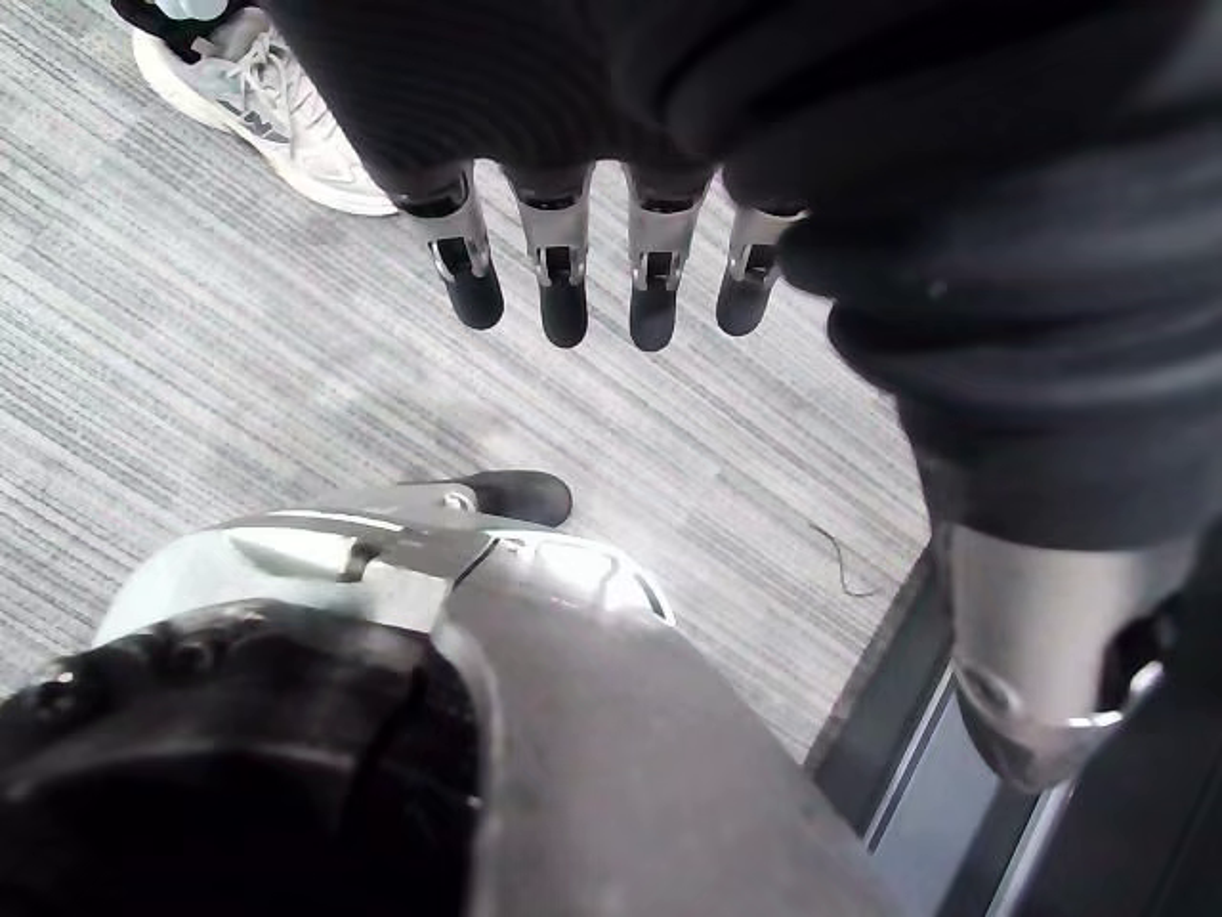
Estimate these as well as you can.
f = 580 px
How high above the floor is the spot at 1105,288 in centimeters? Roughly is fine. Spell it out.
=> fifty-six centimetres
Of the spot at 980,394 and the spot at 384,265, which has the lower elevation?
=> the spot at 384,265
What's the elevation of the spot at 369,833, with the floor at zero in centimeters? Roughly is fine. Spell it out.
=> fifty-one centimetres
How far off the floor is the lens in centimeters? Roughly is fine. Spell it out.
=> sixty centimetres
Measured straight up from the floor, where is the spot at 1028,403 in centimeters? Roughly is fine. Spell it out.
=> fifty-five centimetres
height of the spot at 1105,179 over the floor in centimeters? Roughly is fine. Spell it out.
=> fifty-six centimetres
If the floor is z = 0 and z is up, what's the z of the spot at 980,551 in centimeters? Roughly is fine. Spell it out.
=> fifty-three centimetres
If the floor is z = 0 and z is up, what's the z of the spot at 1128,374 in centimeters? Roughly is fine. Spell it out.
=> fifty-five centimetres
